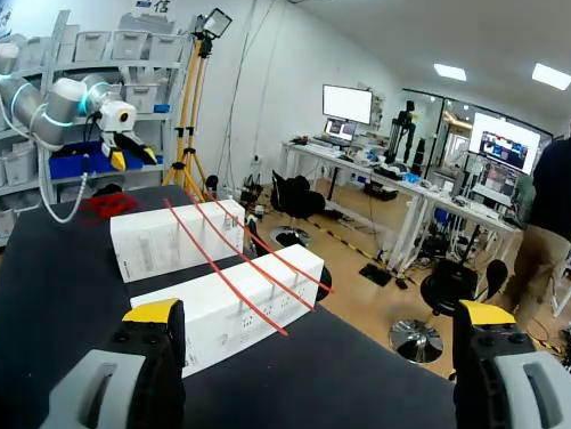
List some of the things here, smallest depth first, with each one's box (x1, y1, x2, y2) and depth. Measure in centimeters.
white cardboard box: [131, 245, 324, 378]; 23.7 cm
white cardboard box: [109, 200, 244, 282]; 34.3 cm
white storage bin: [149, 34, 185, 63]; 130.5 cm
white storage bin: [124, 84, 158, 113]; 132.3 cm
black office chair: [270, 171, 325, 246]; 193.6 cm
computer monitor: [323, 84, 373, 124]; 239.7 cm
computer monitor: [325, 119, 357, 143]; 256.3 cm

